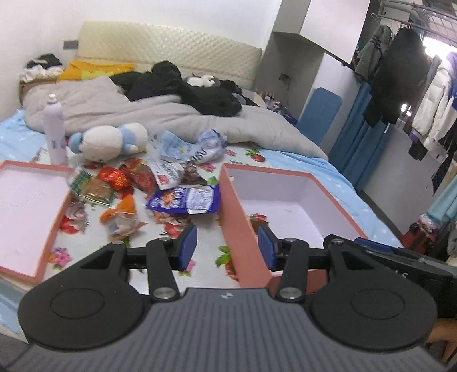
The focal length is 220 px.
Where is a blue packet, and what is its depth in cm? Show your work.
Location: (178, 200)
Edges: (147, 202), (219, 198)
Size in the image = sqrt((219 - 147)^2 + (202 - 198)^2) = 72 px
Physical size ≈ 18.3 cm
Depth = focal length * physical size / size in the image = 220 * 18.3 / 72 = 55.9 cm
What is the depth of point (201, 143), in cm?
71.3
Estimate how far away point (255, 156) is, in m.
0.907
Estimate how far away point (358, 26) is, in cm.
147.2
